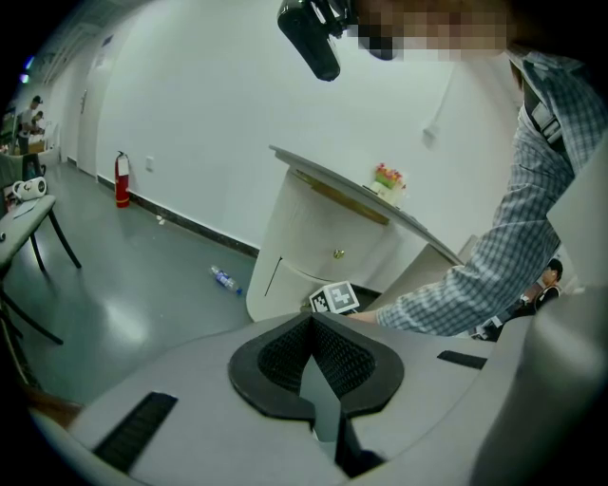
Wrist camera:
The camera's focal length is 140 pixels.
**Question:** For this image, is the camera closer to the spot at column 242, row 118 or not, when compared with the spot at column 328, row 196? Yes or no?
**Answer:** no

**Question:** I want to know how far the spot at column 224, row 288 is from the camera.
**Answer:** about 76.3 cm

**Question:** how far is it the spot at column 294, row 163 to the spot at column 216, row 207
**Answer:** about 83.9 cm

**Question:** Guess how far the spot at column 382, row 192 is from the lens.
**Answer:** about 71.0 cm

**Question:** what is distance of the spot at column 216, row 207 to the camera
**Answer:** about 86.9 cm

